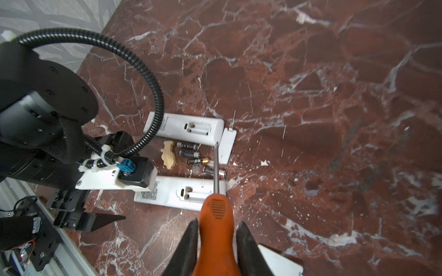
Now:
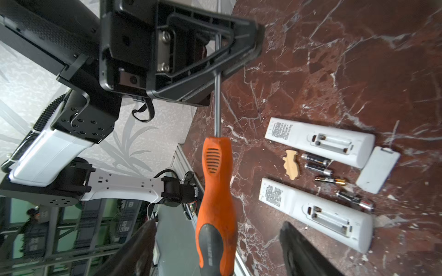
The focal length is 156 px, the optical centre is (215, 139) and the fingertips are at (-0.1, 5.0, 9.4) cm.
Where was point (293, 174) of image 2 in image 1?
[170, 164]
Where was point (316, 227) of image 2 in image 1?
[188, 207]
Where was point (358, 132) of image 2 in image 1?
[214, 118]
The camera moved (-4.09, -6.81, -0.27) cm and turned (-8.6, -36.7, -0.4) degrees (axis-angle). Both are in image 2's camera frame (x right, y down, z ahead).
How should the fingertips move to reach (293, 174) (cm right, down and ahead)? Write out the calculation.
Same point in image 1: (170, 164)
Lens distortion: small
Without the rotation = (170, 164) rotated by (8.6, 36.7, 0.4) degrees = (274, 140)
Shift in y = 140 - 174 = -34 px
Pixels from centre = 140 - 139 = 1 px
Depth = (focal length · move down - pixels from centre · move ahead) / shift = (156 · (-6.81) - 1 · (-0.27)) / (-34) = (-1062.36 - (-0.27)) / (-34) = -1062.09 / (-34) = 31.2 cm
Right of the camera ≈ 15.7 cm
Down from the camera ≈ 6.7 cm
Offset = (right, down, depth) - fingertips = (15.7, 6.7, 31.2) - (-0.1, 5.0, 9.4) = (15.8, 1.7, 21.8) cm
Is that point where the fingertips would close? no
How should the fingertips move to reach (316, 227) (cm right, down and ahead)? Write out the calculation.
Same point in image 1: (188, 207)
Lens distortion: small
Without the rotation = (188, 207) rotated by (8.6, 36.7, 0.4) degrees = (292, 185)
Shift in y = 185 - 227 = -42 px
Pixels from centre = 185 - 139 = 46 px
Depth = (focal length · move down - pixels from centre · move ahead) / shift = (156 · (-6.81) - 46 · (-0.27)) / (-42) = (-1062.36 - (-12.42)) / (-42) = -1049.94 / (-42) = 25.0 cm
Right of the camera ≈ 16.2 cm
Down from the camera ≈ 13.3 cm
Offset = (right, down, depth) - fingertips = (16.2, 13.3, 25.0) - (-0.1, 5.0, 9.4) = (16.3, 8.3, 15.6) cm
Is that point where the fingertips would close? no
